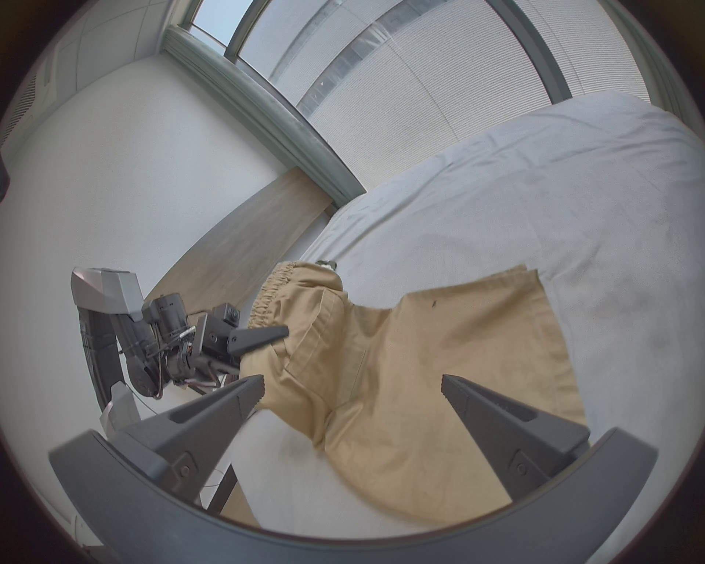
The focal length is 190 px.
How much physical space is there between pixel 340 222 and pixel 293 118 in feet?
2.666

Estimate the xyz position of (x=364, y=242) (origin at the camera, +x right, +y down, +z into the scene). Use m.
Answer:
(0.041, -0.130, 0.614)

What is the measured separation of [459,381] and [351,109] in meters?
1.442

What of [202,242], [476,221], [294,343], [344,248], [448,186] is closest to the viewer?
[294,343]

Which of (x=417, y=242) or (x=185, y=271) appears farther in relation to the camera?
(x=185, y=271)

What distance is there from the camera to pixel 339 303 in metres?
0.227

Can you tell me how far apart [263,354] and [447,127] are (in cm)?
131.2

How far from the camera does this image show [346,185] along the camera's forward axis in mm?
1256

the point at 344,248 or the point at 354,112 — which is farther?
the point at 354,112

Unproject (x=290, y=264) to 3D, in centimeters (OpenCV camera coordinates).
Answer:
(-8.2, -2.4, 24.9)

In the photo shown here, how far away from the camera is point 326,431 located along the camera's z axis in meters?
0.187

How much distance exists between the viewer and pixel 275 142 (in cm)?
112.9

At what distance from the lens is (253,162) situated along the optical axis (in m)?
1.112

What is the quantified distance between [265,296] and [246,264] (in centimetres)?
85.6

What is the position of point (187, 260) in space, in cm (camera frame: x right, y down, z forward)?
(-80.0, -10.4, 74.8)

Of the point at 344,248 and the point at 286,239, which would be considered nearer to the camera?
the point at 344,248

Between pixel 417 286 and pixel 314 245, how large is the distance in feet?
2.776

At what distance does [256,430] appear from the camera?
1.048ft

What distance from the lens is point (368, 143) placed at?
1.086 m

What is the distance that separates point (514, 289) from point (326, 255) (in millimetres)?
684

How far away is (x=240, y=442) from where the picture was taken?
1.052ft

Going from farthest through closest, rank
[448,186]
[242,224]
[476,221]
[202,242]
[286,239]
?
[286,239] > [242,224] > [202,242] > [448,186] > [476,221]

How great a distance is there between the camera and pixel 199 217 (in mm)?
848
